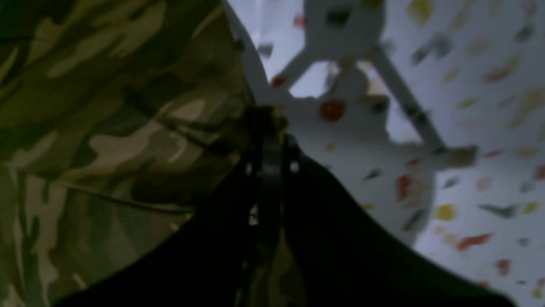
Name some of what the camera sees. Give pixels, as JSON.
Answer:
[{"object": "cloth", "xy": [99, 131]}]

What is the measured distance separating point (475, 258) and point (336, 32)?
6.57 inches

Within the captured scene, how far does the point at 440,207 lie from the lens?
151 mm

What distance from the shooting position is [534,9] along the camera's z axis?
0.432ft

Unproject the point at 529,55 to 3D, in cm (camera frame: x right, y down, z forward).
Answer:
(14.4, -5.5, 13.6)

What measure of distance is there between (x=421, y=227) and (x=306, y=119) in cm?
9.9

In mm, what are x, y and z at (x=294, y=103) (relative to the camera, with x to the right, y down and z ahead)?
(12, -27, 138)

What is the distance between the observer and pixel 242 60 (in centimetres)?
13.1

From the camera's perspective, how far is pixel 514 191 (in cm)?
15.1

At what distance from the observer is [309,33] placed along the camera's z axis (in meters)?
0.132

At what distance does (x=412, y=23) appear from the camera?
0.132 m

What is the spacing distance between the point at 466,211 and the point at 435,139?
2.06 inches

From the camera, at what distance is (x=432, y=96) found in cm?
13.9

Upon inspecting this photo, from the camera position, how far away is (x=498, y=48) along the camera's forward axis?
135 mm

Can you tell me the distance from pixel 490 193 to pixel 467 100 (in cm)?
6.1
